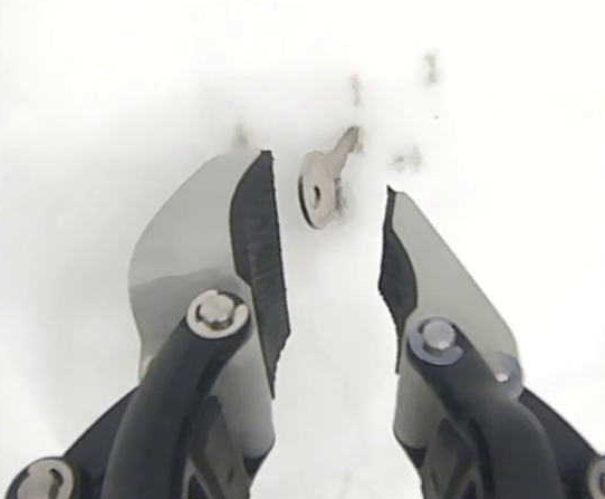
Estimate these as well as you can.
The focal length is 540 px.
### How far back from the lens is the spot at x=191, y=378? (in metres)
Judging by eye, the spot at x=191, y=378 is 0.082 m from the camera.

### Would you say the spot at x=55, y=252 sits under 0.2 m away from the camera?
Yes

### Please verify whether the lens is less than 0.08 m from the spot at x=59, y=144.
No

### Compute the depth of the spot at x=354, y=440 in camera coordinates. (in metres)
Looking through the camera, the spot at x=354, y=440 is about 0.206 m away.

